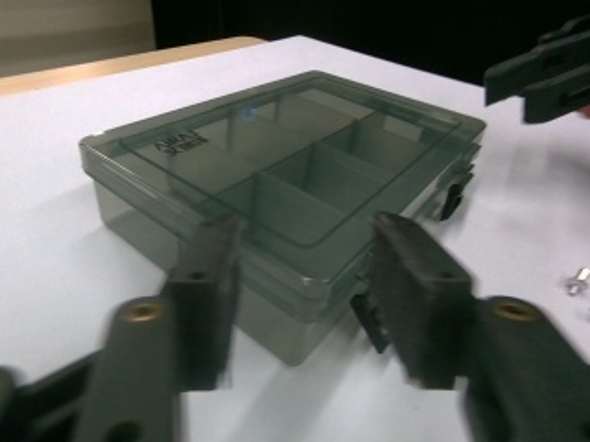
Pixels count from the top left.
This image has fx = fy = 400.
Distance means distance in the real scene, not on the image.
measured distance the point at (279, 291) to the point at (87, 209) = 13.5 cm.
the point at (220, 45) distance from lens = 59.0 cm.
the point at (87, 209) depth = 20.8 cm.
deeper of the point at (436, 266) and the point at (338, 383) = The point at (338, 383).
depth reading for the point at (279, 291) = 13.2 cm.
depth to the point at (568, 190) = 30.9 cm.
